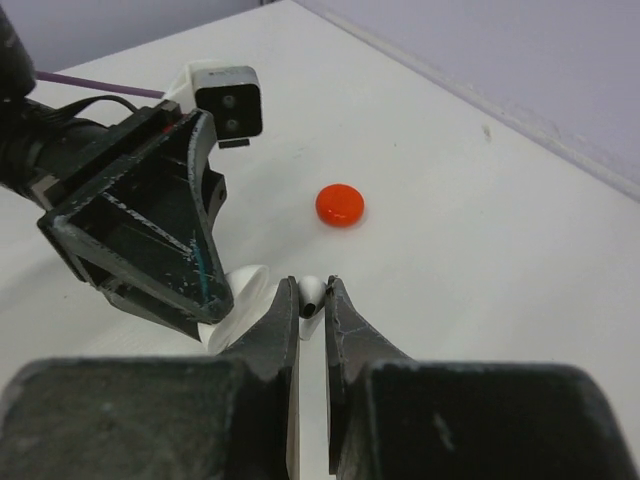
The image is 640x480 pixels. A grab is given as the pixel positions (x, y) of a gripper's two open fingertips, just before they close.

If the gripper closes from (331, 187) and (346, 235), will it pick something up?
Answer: Yes

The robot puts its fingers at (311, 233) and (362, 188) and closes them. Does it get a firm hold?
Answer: Yes

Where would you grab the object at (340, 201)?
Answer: [[305, 205], [372, 214]]

